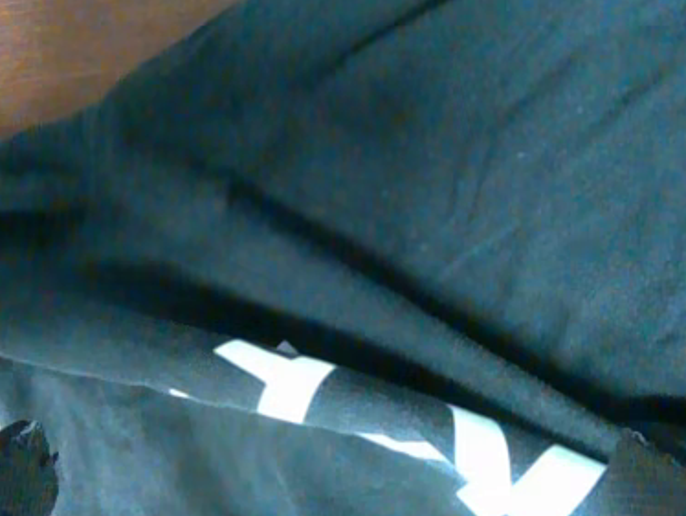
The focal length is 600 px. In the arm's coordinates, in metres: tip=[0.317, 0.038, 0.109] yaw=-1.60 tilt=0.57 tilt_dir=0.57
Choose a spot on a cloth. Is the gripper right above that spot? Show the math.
Cloth: at (485, 213)
Spot straight below the gripper: (451, 348)
Gap right in the picture ≈ 0.013 m
Gap up in the picture ≈ 0.047 m
Picture right, in the arm's axes = (cos(yaw), sin(yaw)) = (cos(-1.60), sin(-1.60)) = (-0.029, -1.000)
Picture up, in the arm's axes = (-sin(yaw), cos(yaw)) = (1.000, -0.029)
Move = gap right × picture right + gap up × picture up = 0.013 × (-0.029, -1.000) + 0.047 × (1.000, -0.029) = (0.047, -0.014) m
New position = tip + move = (0.317, 0.038) + (0.047, -0.014) = (0.364, 0.024) m
Length of the move = √(0.047² + (-0.014)²) = 0.049 m
Lined up (within 0.02 m)? 0.049 ≥ 0.02, so no
